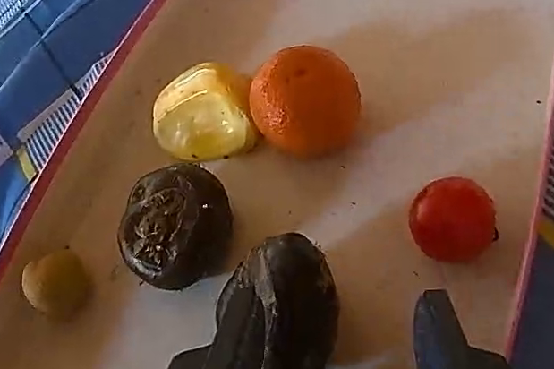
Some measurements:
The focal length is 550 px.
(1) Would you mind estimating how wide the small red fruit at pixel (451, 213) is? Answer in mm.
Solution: 25 millimeters.
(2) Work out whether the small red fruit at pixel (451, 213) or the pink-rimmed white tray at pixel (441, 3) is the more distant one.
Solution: The pink-rimmed white tray.
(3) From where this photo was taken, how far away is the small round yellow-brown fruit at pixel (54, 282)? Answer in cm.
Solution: 18.5 centimeters.
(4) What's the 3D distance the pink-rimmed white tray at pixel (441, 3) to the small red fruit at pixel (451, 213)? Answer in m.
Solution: 0.116 meters.
